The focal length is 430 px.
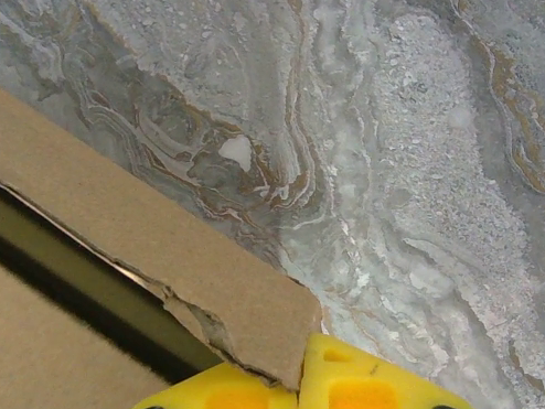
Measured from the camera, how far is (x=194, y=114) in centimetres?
26.0

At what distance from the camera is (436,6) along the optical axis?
22.9 centimetres

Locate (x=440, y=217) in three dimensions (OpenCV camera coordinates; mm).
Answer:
(94, 7, 237)

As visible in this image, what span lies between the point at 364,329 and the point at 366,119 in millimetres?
121

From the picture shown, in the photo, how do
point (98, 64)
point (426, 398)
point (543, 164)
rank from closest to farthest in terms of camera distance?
point (426, 398), point (543, 164), point (98, 64)

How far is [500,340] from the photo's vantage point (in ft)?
0.771

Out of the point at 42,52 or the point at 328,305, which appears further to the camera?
the point at 42,52

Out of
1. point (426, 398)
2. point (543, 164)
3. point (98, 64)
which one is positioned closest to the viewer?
point (426, 398)

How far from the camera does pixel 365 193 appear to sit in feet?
0.800

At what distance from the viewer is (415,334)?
9.61 inches

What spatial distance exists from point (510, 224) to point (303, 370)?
0.655 ft

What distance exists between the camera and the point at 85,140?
0.904ft

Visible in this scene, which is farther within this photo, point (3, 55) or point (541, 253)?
point (3, 55)

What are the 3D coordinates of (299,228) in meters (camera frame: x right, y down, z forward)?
(0.016, 0.014, 0.253)

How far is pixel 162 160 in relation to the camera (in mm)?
266

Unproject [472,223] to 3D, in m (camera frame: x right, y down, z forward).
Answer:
(0.111, 0.010, 0.234)

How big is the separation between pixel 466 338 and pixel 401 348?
37mm

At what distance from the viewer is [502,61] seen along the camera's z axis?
0.737 ft

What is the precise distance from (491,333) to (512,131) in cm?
11.3

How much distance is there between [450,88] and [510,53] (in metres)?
0.036

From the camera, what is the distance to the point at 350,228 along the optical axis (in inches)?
9.73

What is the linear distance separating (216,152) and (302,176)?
5.4cm
